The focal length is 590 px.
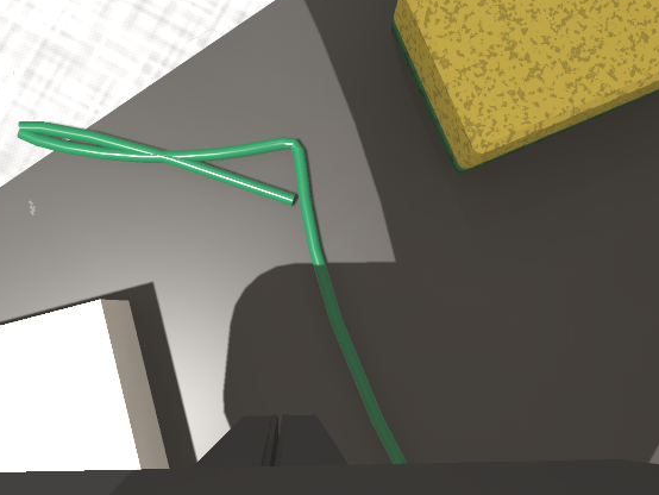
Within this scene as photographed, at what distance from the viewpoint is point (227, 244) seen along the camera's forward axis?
0.619 feet

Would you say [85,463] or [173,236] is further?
[173,236]

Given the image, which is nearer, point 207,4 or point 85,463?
point 85,463

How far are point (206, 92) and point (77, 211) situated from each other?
0.056 m

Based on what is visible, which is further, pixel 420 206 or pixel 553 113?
pixel 420 206

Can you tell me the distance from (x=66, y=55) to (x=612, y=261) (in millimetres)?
191

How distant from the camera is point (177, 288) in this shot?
0.613ft

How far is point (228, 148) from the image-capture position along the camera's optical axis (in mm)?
188

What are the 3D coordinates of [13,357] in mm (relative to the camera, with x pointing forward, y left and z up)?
(159, 84, -29)

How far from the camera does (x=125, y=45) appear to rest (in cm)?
19.6

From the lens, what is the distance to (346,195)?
0.626 ft

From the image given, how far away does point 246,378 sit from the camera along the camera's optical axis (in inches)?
7.26

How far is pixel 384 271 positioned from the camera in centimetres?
18.9

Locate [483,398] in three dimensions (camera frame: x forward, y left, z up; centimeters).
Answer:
(18.5, -4.9, -4.8)

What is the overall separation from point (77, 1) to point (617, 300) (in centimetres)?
20.2

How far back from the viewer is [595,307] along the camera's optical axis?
7.42 inches

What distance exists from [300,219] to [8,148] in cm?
9.6
